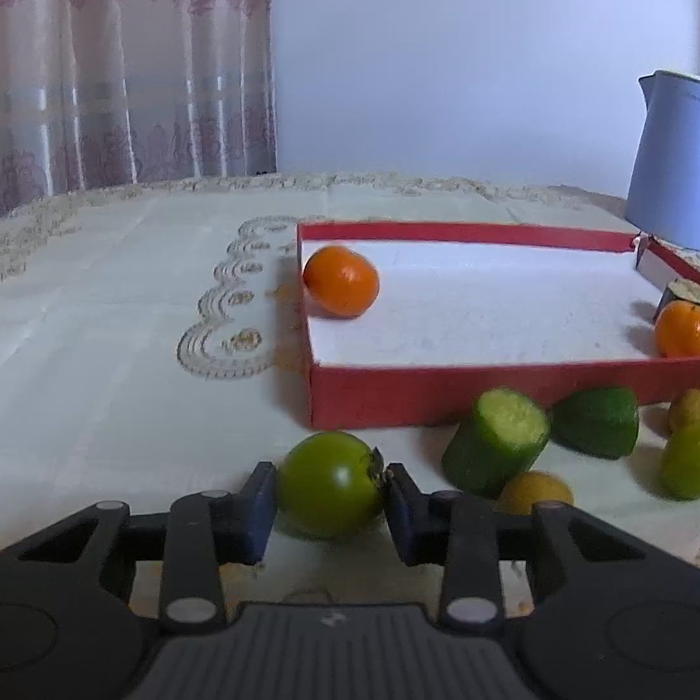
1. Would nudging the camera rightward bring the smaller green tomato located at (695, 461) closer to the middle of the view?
Yes.
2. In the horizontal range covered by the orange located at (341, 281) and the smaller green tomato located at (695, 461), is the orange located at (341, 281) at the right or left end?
Left.
